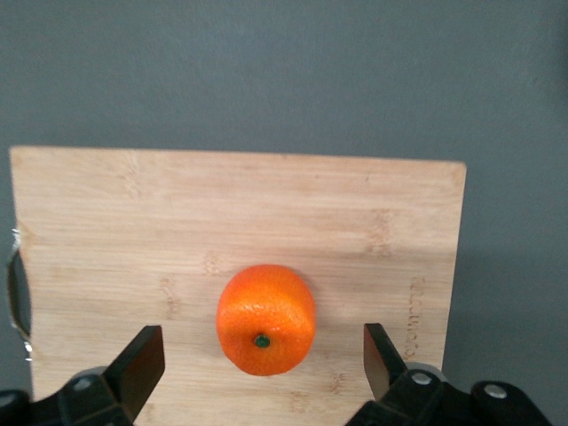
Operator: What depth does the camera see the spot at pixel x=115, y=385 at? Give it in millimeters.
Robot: ~113 millimeters
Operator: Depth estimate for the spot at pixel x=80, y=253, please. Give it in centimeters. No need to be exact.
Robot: ~26 centimeters
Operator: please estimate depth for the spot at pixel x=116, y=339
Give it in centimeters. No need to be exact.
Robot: ~27 centimeters
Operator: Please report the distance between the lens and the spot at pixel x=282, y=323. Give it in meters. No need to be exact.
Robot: ~0.21 meters
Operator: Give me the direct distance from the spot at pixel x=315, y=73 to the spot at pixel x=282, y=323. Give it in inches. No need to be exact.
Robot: ~7 inches
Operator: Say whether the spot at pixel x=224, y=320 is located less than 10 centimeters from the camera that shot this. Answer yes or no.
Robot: no
